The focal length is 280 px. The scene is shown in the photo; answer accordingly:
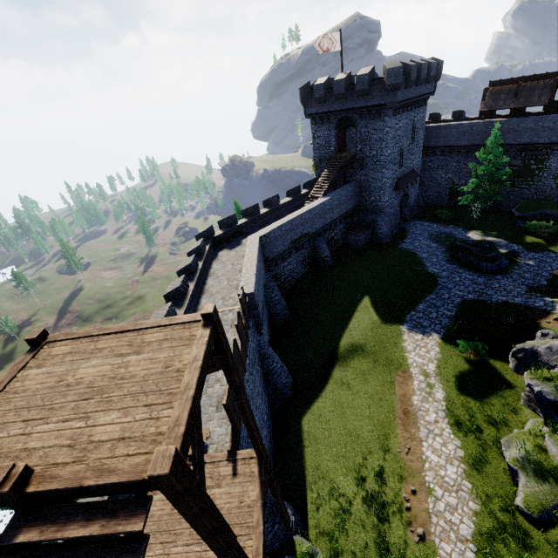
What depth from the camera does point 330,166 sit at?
3450cm

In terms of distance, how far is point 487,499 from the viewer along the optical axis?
11977mm

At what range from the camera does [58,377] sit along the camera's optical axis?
5176 mm

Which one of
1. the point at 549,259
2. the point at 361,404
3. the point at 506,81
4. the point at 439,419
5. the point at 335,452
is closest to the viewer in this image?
the point at 439,419

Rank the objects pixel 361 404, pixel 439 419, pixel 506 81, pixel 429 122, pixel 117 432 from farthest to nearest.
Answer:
pixel 429 122
pixel 506 81
pixel 361 404
pixel 439 419
pixel 117 432

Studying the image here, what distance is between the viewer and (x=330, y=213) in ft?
97.8

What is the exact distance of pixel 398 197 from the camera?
111ft

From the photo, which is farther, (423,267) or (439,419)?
(423,267)

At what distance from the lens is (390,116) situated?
90.0 ft

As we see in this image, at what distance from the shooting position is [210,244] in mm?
23719

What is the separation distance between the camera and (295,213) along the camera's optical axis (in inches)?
1053

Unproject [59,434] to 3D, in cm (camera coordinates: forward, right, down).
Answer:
(416, -327, 232)

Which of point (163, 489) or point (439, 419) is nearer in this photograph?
point (163, 489)

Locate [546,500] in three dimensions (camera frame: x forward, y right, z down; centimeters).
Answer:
(1122, 1075, 892)

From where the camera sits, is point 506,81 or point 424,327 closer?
point 424,327

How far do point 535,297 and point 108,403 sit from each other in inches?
1016

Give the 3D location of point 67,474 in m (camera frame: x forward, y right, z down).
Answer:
(3.59, -2.72, 2.52)

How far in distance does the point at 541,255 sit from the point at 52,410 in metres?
35.9

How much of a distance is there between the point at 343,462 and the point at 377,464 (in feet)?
6.02

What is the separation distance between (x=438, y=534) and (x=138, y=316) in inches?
2681

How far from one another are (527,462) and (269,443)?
12559 millimetres

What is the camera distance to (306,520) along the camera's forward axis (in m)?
13.7

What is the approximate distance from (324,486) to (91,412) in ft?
48.1
